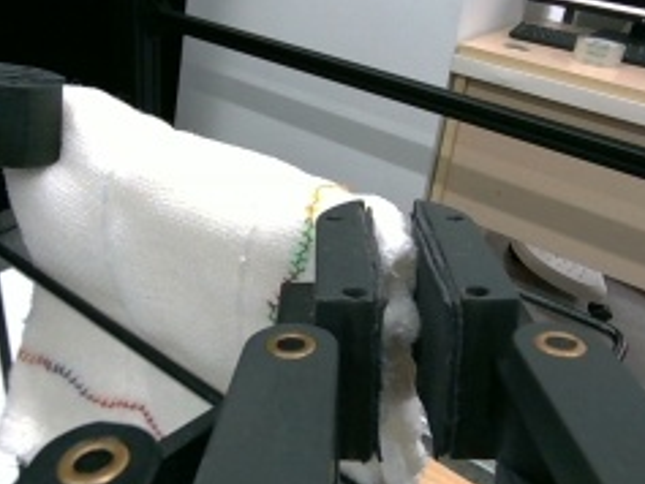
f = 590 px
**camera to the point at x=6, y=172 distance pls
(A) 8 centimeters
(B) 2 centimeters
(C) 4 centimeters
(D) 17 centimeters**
(D)

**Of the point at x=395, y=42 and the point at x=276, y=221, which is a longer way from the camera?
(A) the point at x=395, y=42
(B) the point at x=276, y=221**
(A)

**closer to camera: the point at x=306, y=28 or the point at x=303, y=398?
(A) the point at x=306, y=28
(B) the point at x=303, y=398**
(B)

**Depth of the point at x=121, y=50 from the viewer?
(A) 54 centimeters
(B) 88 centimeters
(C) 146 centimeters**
(C)

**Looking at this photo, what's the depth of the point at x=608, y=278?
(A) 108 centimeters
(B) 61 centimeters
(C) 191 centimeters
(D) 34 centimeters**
(C)

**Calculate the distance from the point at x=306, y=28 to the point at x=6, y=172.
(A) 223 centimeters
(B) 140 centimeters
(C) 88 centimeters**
(B)

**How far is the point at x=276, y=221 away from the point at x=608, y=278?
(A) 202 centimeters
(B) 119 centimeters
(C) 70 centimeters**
(A)

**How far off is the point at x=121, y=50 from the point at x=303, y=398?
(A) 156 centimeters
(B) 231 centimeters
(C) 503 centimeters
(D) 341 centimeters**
(A)

